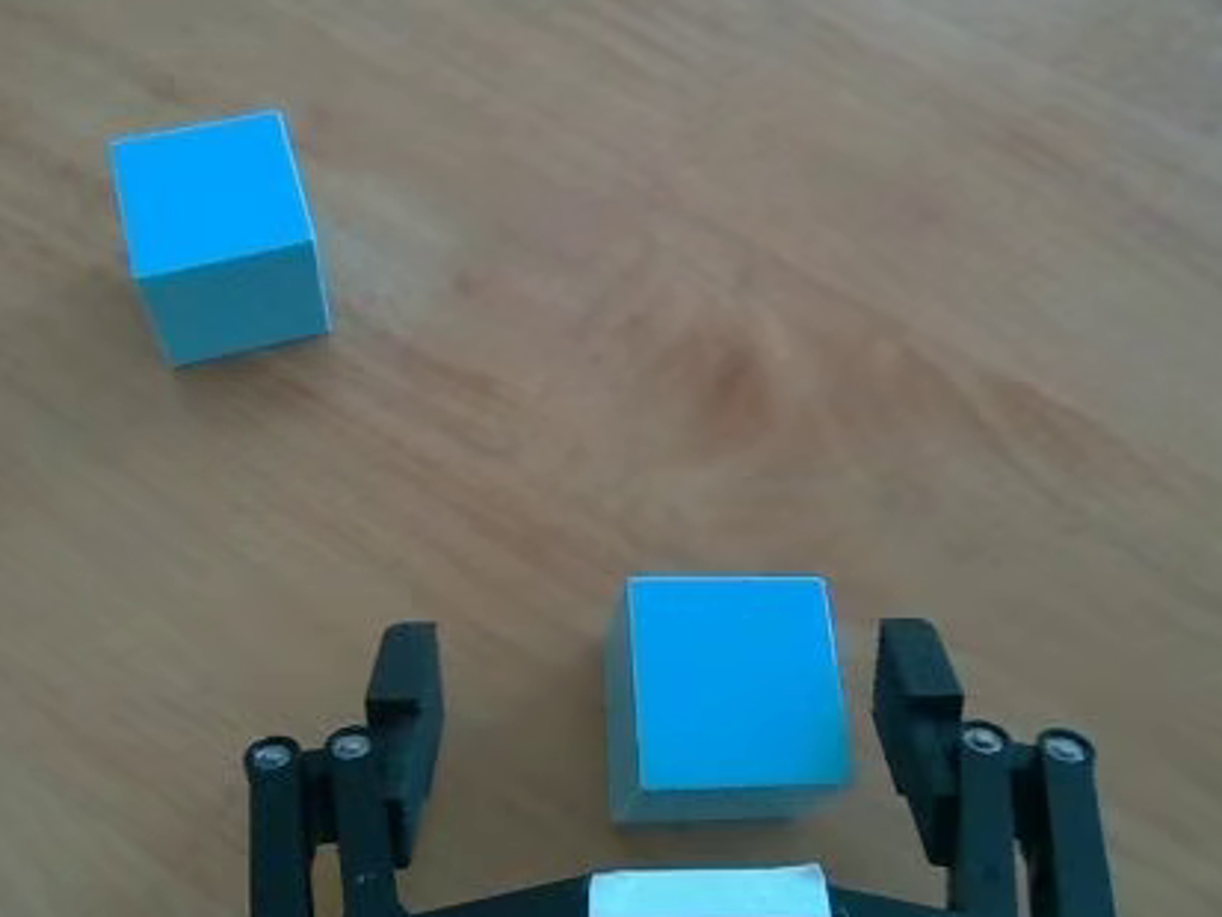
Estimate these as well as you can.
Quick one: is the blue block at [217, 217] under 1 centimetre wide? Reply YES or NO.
NO
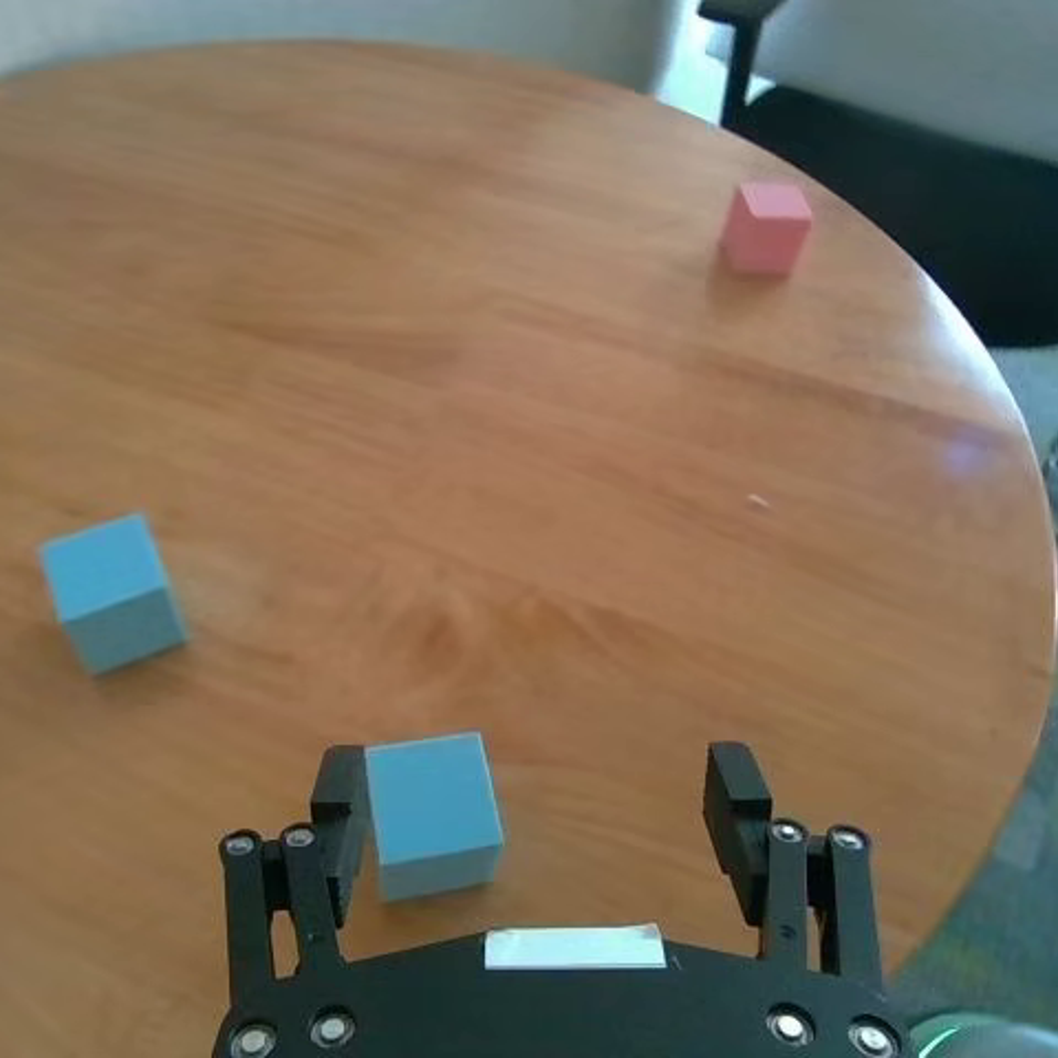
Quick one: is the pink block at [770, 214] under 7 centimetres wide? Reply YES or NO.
YES
